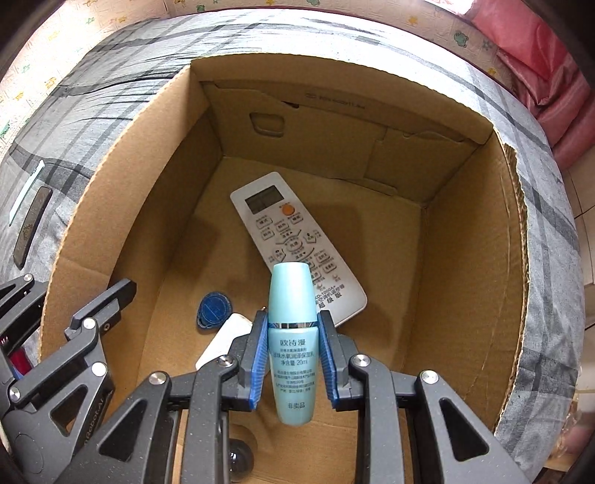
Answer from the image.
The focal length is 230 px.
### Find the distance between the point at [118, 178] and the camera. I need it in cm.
That's 9.5 cm.

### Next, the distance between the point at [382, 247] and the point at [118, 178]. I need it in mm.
They're about 196 mm apart.

